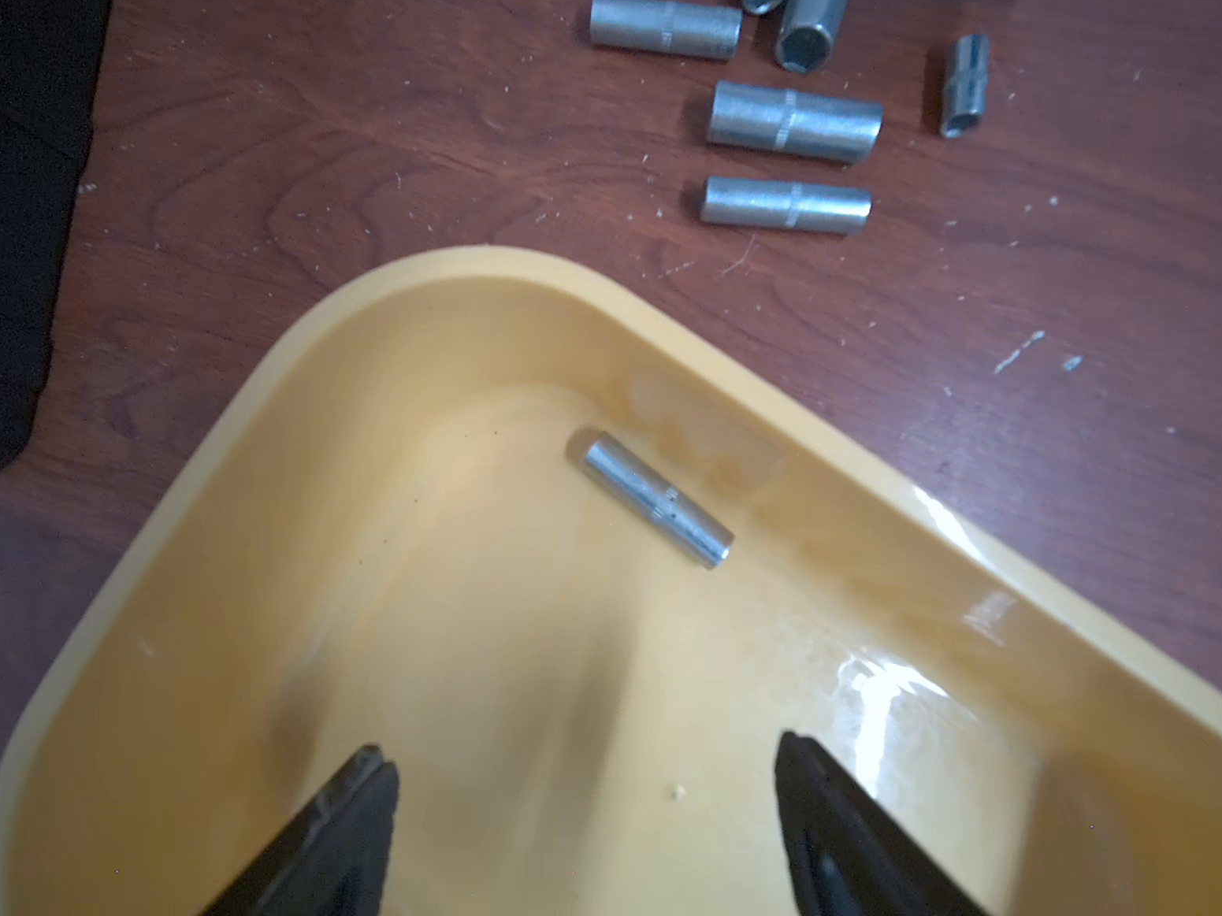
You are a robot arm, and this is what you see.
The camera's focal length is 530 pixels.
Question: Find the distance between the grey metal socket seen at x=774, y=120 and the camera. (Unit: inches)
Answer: 6.1in

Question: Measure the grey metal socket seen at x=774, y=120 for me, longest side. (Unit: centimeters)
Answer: 4.8cm

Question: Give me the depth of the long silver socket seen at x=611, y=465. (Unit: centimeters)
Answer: 14.9cm

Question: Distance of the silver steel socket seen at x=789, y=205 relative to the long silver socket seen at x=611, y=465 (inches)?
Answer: 3.5in

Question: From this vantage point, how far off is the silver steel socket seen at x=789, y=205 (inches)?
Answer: 6.1in

